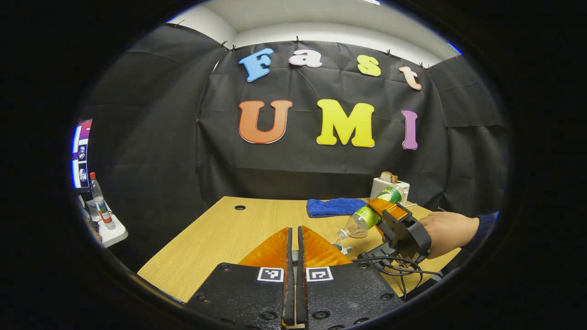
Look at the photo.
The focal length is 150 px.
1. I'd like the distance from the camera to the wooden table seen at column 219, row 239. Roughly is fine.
~36 centimetres
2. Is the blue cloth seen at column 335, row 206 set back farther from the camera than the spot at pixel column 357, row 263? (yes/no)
yes
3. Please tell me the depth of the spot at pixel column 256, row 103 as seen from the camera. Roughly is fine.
~77 centimetres
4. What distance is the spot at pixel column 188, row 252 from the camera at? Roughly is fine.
~26 centimetres
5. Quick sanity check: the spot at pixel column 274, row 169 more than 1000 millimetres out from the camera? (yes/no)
no
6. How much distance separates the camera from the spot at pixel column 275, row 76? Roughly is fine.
~76 centimetres
